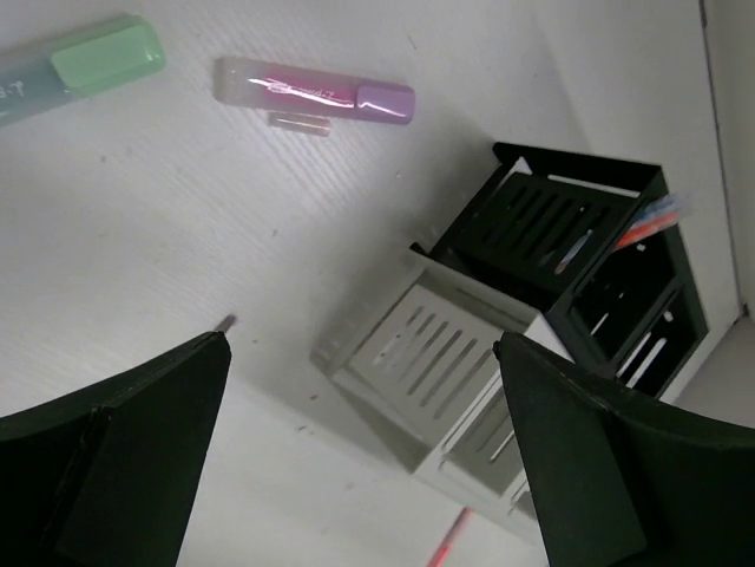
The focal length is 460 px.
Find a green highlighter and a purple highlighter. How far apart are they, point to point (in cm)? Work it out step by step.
Green highlighter: at (116, 52), depth: about 20.2 cm
Purple highlighter: at (248, 83), depth: about 24.5 cm
Offset in the image plane: about 4.7 cm
Depth offset = 24.5 - 20.2 = 4.3 cm
Total distance = sqrt(offset in the image plane^2 + depth offset^2) = sqrt(4.7^2 + 4.3^2) = 6.4 cm
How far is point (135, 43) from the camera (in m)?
0.204
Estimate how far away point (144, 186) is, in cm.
24.0
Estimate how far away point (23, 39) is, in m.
0.196
